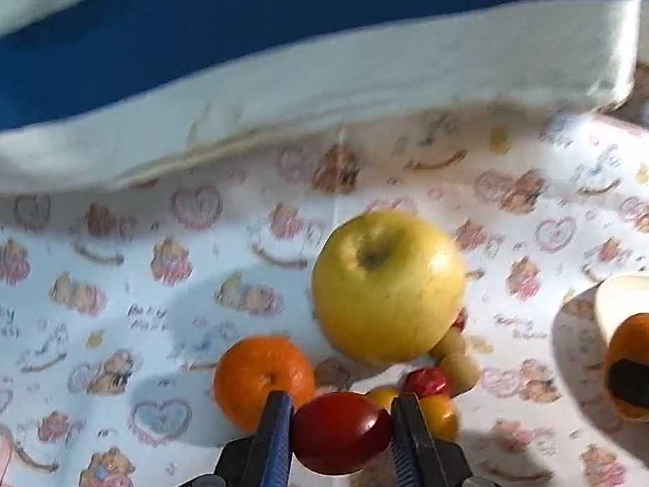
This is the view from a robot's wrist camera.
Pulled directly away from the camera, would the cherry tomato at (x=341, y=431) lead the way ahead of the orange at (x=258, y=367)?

no

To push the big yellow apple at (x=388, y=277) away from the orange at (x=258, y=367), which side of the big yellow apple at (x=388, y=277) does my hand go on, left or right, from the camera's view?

left

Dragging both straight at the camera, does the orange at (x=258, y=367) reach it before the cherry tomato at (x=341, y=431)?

no

